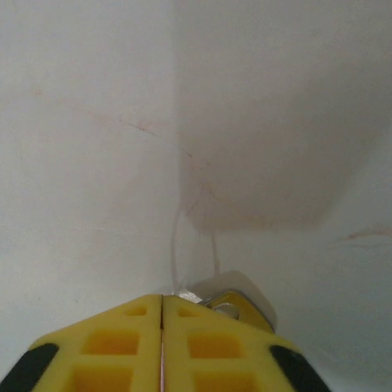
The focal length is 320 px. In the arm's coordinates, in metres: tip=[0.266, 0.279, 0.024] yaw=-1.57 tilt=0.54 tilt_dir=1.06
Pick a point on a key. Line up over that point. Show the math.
Key: at (229, 303)
Where the gripper would land: (179, 294)
Gap right in the image ≈ 0.016 m
Gap up in the image ≈ 0.002 m
Image right, in the arm's axes = (cos(yaw), sin(yaw)) = (cos(-1.57), sin(-1.57)) = (0.001, -1.000)
Image up, in the arm's axes = (-sin(yaw), cos(yaw)) = (1.000, 0.001)
Move = gap right · image right + gap up · image up = 0.016 · (0.001, -1.000) + 0.002 · (1.000, 0.001) = (0.002, -0.016) m
Goal = tip + move = (0.266, 0.279) + (0.002, -0.016) = (0.268, 0.263) m
Distance to move = √(0.002² + (-0.016)²) = 0.016 m
Lined up to begin with (within 0.02 m)? 0.016 < 0.02, so yes
